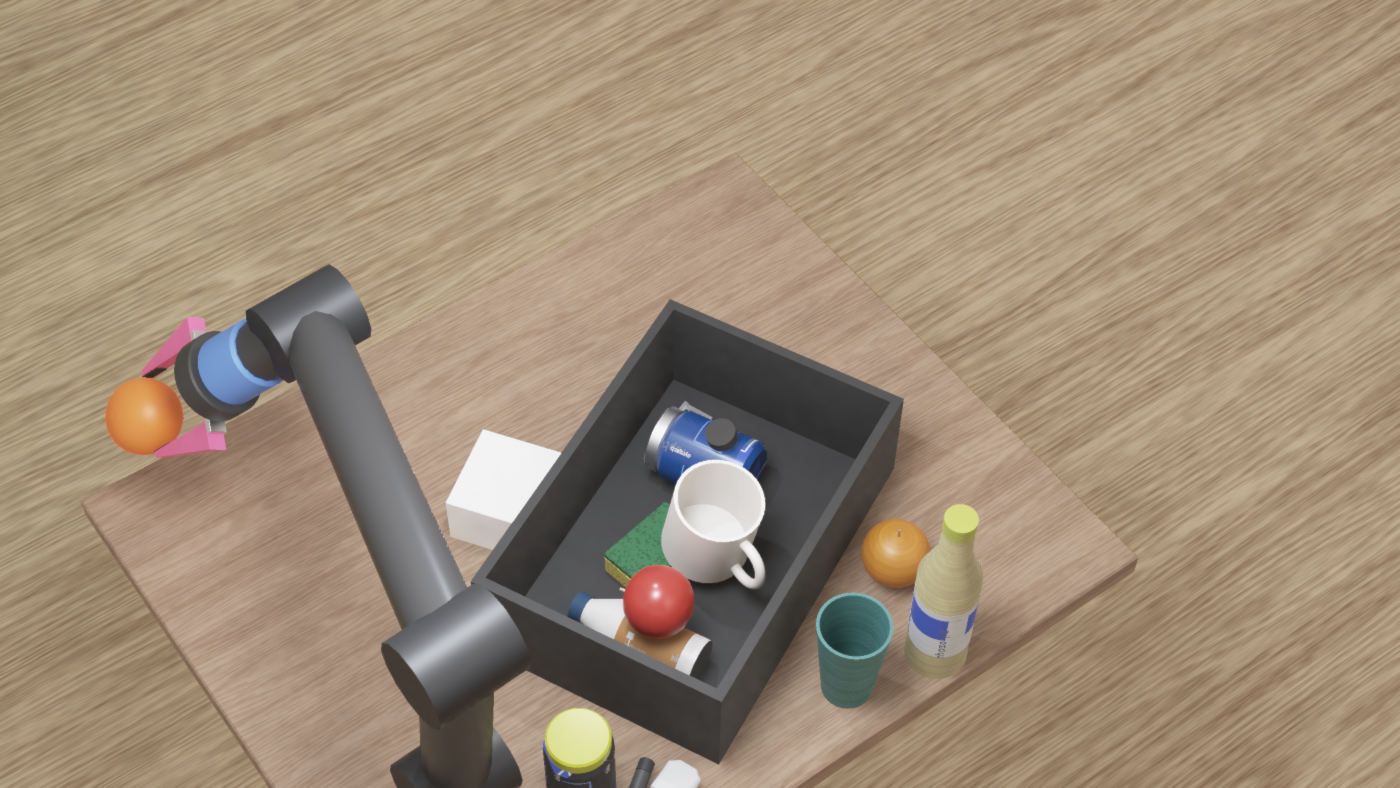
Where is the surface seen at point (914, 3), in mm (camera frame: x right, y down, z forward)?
(374, -682, 3834)

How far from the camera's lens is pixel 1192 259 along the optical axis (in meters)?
3.492

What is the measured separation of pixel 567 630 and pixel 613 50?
1943 mm

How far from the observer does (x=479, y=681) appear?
5.295 feet

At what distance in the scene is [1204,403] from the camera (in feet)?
10.900

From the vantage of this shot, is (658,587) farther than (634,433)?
No

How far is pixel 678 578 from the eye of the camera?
6.636 feet

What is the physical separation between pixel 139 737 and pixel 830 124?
150.4 cm

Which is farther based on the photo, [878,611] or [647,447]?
[647,447]

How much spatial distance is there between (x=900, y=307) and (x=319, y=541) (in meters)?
1.455

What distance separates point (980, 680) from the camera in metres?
3.033

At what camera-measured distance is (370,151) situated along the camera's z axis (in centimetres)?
360.9

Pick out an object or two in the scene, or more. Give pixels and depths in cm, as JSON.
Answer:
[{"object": "box", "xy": [495, 487], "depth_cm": 214.2}, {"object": "bottle", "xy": [945, 598], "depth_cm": 198.0}]

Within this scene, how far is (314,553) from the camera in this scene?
2167 millimetres

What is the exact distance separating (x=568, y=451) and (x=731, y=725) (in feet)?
0.999

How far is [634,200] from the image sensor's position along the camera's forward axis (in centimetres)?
355.2

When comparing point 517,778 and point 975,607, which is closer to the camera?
point 517,778

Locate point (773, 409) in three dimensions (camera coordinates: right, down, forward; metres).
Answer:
(0.075, 0.016, 2.247)
